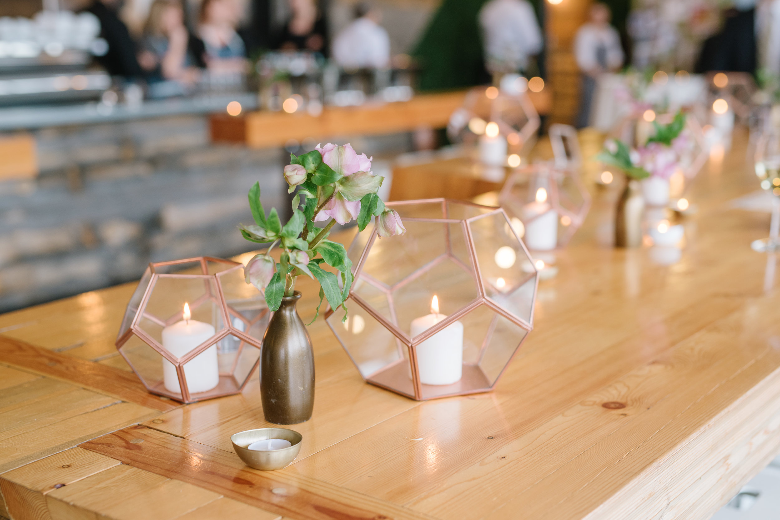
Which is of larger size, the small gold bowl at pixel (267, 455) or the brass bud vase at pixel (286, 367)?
I think the brass bud vase.

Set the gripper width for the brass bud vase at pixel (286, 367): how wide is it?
The brass bud vase at pixel (286, 367): about 4.8 cm.

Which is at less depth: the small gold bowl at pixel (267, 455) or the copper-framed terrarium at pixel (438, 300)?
the small gold bowl

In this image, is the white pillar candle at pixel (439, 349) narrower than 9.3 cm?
Yes

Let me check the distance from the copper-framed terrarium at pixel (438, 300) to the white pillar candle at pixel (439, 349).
The distance is about 5.2 cm.

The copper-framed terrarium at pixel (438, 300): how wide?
My estimate is 21.1 cm.

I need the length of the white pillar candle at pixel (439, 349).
close to 9.1 cm

